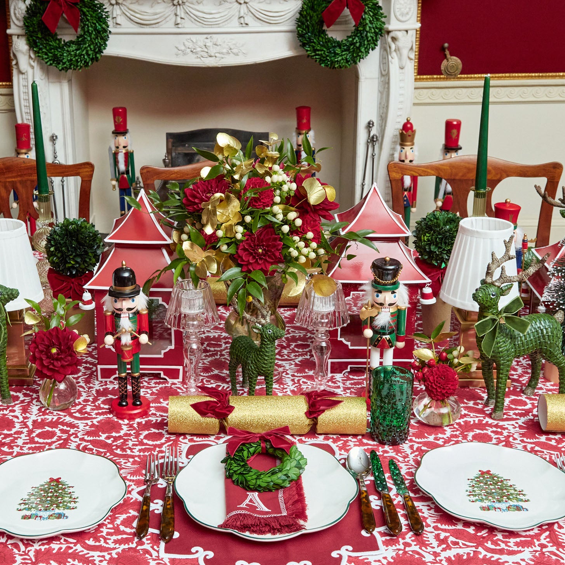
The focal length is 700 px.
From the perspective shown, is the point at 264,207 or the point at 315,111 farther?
the point at 315,111

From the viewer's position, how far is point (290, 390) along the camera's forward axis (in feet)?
4.21

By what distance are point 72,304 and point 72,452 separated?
1.07 ft

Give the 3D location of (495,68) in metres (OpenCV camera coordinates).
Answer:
(1.16, -1.17, 3.82)

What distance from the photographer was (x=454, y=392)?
116cm

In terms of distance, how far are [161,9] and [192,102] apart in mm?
731

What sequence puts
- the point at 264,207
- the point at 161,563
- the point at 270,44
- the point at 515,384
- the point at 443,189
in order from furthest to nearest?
the point at 270,44
the point at 443,189
the point at 515,384
the point at 264,207
the point at 161,563

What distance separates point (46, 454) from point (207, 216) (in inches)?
17.1

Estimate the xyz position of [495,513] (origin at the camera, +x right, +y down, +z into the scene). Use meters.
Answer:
(0.28, 0.30, 0.95)

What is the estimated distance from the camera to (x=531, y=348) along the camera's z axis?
3.99 feet

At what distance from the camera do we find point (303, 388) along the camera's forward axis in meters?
1.29

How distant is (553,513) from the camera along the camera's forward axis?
94 cm

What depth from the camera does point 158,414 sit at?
47.3 inches

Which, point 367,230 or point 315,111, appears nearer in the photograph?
point 367,230

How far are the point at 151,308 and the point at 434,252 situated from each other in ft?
1.91

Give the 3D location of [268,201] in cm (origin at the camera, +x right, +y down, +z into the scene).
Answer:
(-2, -13, 111)

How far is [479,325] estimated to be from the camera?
117cm

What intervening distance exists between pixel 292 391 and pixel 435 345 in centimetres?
36

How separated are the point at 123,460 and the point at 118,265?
0.37 metres

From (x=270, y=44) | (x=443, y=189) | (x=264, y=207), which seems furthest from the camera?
(x=270, y=44)

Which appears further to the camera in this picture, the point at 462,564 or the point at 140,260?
the point at 140,260

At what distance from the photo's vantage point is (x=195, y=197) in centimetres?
113

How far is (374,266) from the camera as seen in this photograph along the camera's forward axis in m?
1.17
